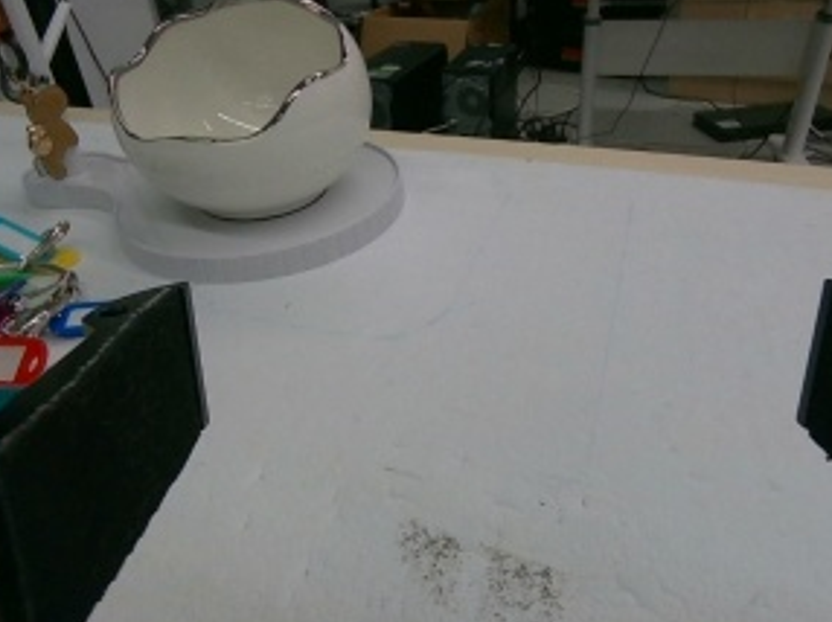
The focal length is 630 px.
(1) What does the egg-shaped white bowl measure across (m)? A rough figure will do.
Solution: around 0.12 meters
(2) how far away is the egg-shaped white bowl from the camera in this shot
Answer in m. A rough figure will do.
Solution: around 0.38 meters
